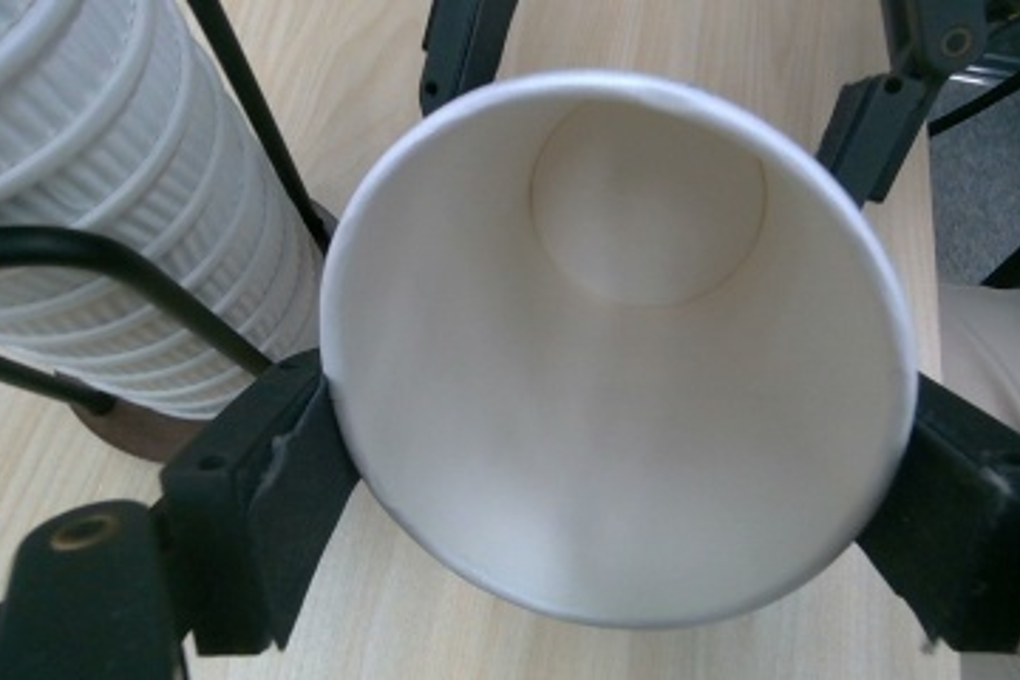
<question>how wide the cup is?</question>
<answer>~7.1 cm.</answer>
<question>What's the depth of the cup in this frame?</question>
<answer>~13.4 cm.</answer>
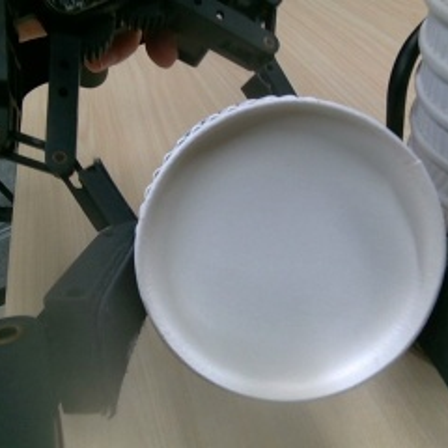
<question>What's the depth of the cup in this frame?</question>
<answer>~8.0 cm.</answer>
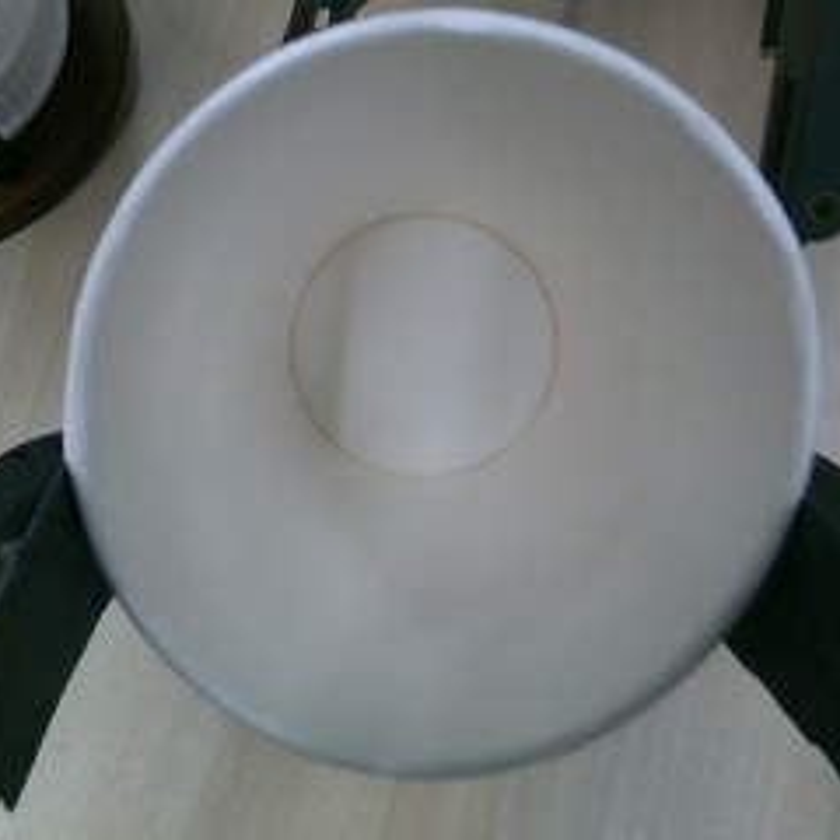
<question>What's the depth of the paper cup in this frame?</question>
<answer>~11.2 cm.</answer>
